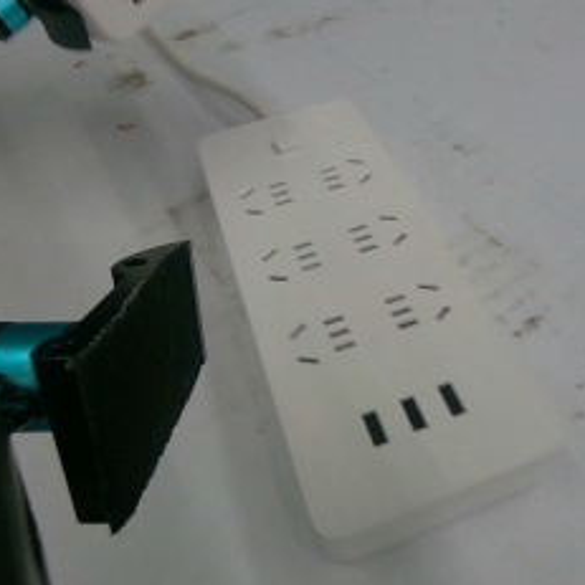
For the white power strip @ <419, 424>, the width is 83 millimetres.
